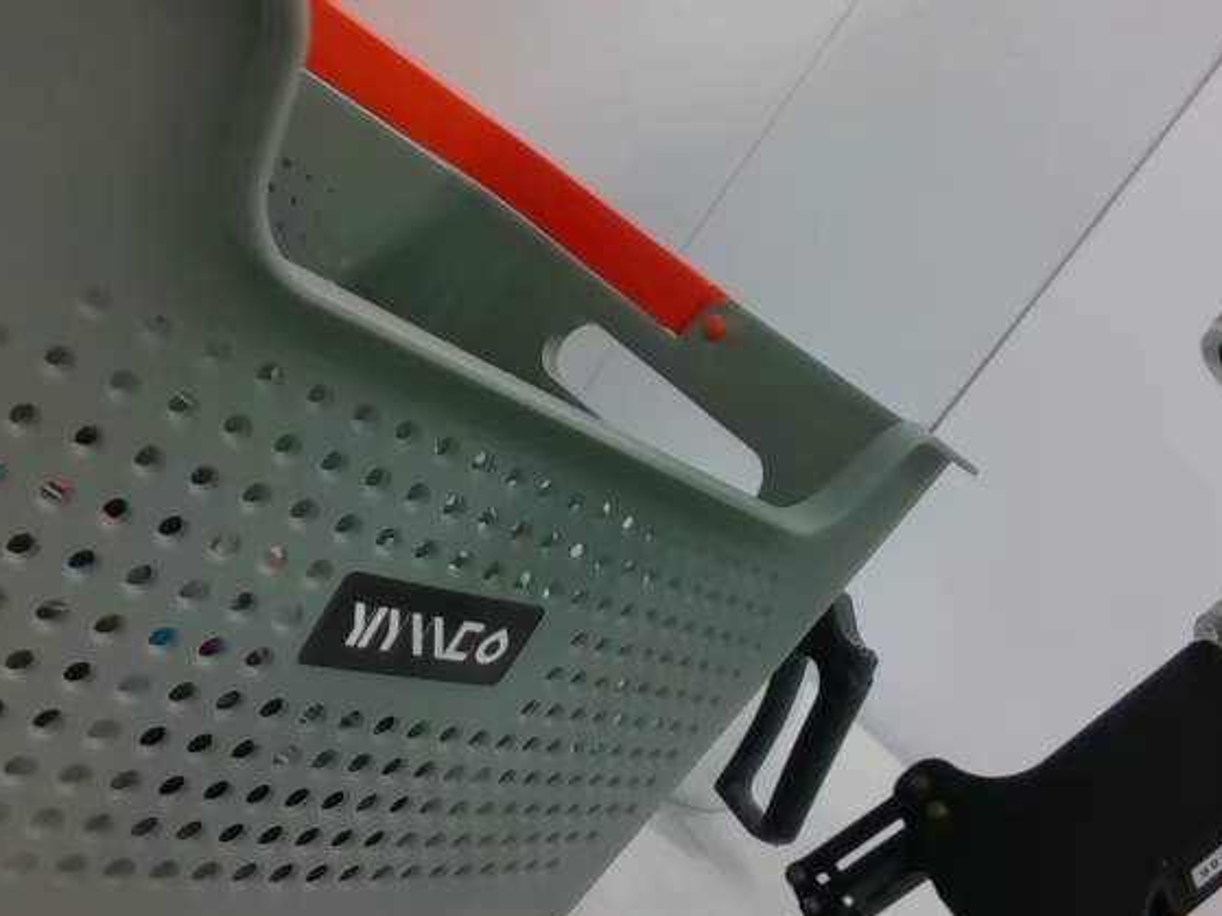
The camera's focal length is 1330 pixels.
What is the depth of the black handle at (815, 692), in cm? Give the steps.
Actual size ≈ 9.9 cm
Edges: (748, 826), (854, 615)
Size in the image = √((854 - 748)² + (826 - 615)²) = 236 px
Distance = focal length × actual size / size in the image = 1330 × 9.9 / 236 = 55.8 cm
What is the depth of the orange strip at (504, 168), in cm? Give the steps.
Actual size ≈ 2.1 cm
Edges: (489, 189), (523, 143)
Size in the image = √((523 - 489)² + (189 - 143)²) = 57 px
Distance = focal length × actual size / size in the image = 1330 × 2.1 / 57 = 49.0 cm
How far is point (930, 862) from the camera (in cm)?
36.6
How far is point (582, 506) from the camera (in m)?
0.272
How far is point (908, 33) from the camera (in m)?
0.663
